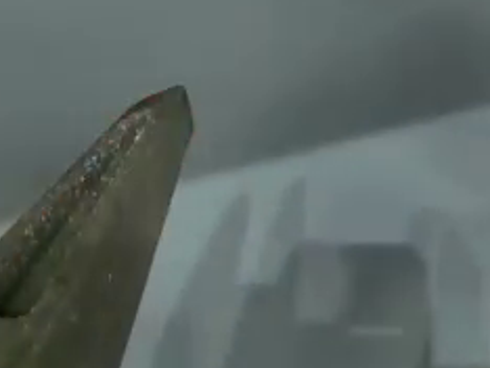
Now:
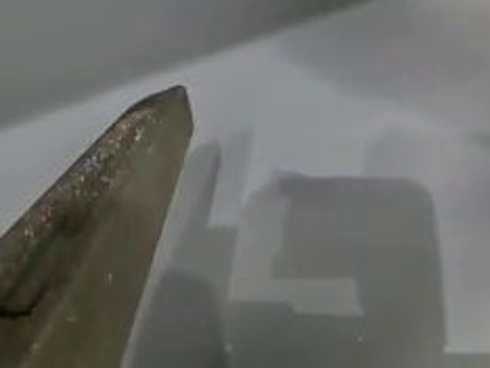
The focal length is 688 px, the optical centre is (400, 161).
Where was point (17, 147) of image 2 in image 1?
[303, 172]
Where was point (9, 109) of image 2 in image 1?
[296, 144]
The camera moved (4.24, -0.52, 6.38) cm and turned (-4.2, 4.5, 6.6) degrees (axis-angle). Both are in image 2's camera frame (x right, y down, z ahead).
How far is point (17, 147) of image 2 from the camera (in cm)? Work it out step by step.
Match in image 1: (303, 172)
Lens distortion: small
Without the rotation = (303, 172) rotated by (4.2, -4.5, -6.6) degrees = (246, 136)
Disparity in x = 246 - 17 = 229 px
Pixels from centre = 246 - 400 = -154 px
Depth = (focal length * move right - pixels from centre * move ahead) / disparity = (688 * 4.24 - (-154) * 6.38) / 229 = (2917.12 - (-982.52)) / 229 = 3899.64 / 229 = 17.0 cm
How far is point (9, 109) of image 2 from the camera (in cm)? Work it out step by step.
Match in image 1: (296, 144)
Lens distortion: small
Without the rotation = (296, 144) rotated by (4.2, -4.5, -6.6) degrees = (235, 108)
Disparity in x = 235 - 9 = 226 px
Pixels from centre = 235 - 400 = -165 px
Depth = (focal length * move right - pixels from centre * move ahead) / disparity = (688 * 4.24 - (-165) * 6.38) / 226 = (2917.12 - (-1052.7)) / 226 = 3969.82 / 226 = 17.6 cm
